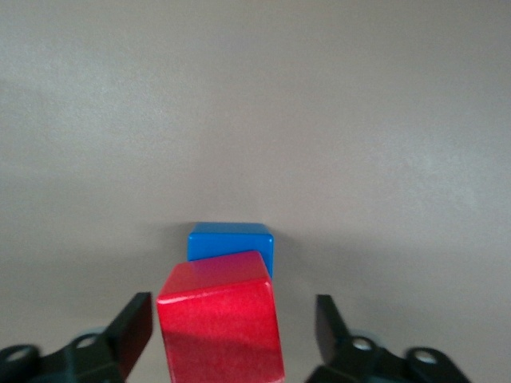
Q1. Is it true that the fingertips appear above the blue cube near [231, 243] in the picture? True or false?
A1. False

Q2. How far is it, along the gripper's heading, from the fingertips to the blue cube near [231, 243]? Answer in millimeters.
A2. 19 millimeters

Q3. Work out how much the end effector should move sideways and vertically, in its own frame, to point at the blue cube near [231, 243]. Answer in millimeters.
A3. 4 millimeters to the left, then 28 millimeters up

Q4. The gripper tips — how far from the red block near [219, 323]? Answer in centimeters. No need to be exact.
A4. 3 centimeters

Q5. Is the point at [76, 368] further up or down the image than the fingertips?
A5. Down

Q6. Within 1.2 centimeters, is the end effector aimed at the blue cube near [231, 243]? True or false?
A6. False

